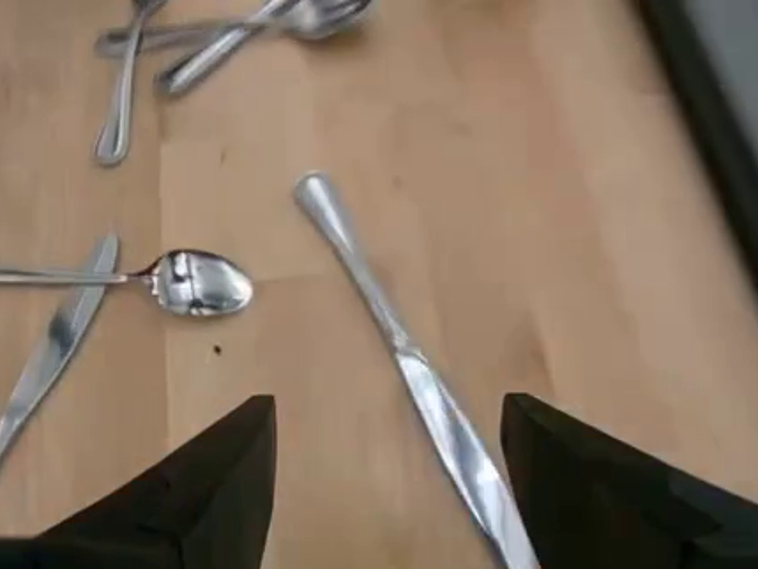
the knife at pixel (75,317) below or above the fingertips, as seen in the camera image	above
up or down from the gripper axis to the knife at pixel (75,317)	down
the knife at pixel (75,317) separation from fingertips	23.6 centimetres
